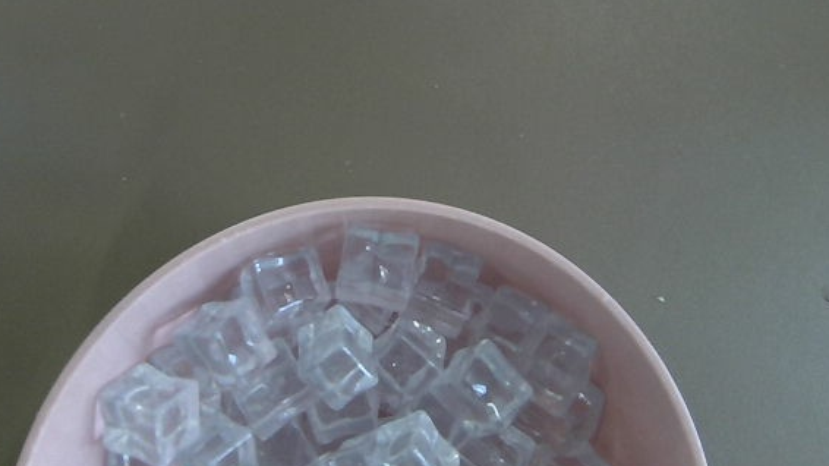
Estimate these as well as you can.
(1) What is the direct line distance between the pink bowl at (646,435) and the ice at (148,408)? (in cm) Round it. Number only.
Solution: 16
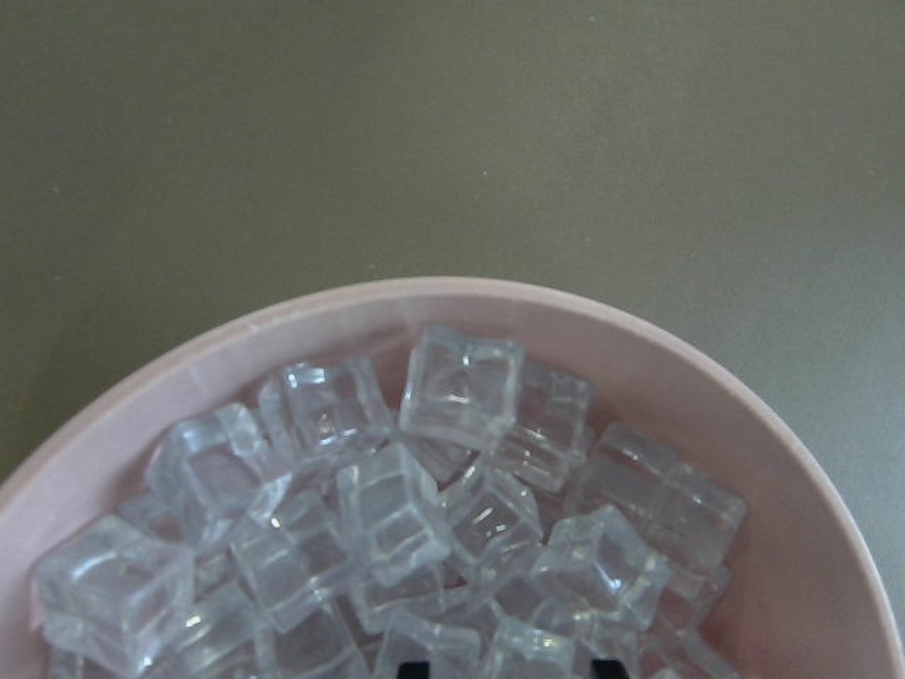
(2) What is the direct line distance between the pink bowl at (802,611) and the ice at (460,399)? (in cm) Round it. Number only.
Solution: 10
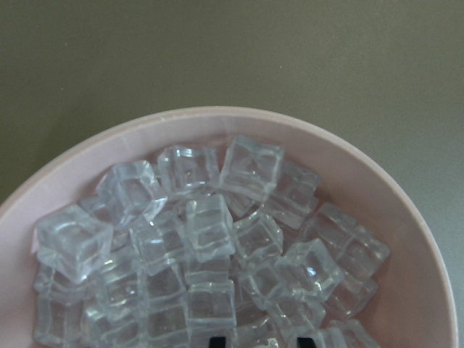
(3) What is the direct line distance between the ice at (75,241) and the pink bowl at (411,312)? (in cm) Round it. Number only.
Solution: 16
